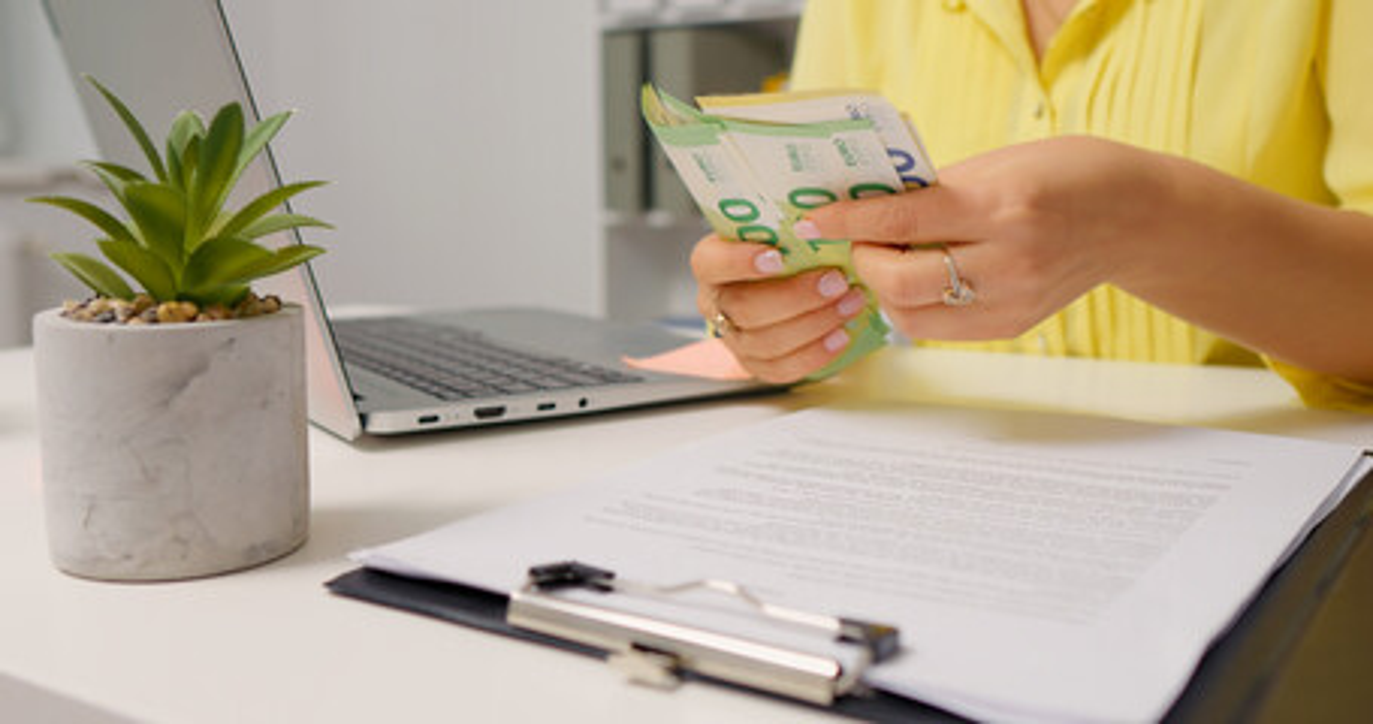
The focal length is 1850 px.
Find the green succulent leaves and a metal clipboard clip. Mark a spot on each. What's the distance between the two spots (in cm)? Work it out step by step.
Green succulent leaves: pixel (188, 212), depth ≈ 58.2 cm
Metal clipboard clip: pixel (692, 641), depth ≈ 51.3 cm
Offset in the image plane ≈ 20.1 cm
Depth offset = 58.2 − 51.3 = 6.9 cm
Total distance = √(offset in the image plane² + depth offset²) = √(20.1² + 6.9²) = 21.3 cm
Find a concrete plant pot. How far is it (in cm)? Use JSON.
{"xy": [173, 444], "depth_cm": 57.2}
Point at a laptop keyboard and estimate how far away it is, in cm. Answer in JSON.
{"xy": [460, 360], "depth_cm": 91.6}
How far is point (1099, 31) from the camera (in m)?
1.112
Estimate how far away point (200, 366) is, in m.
0.573
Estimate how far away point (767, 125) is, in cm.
69.8
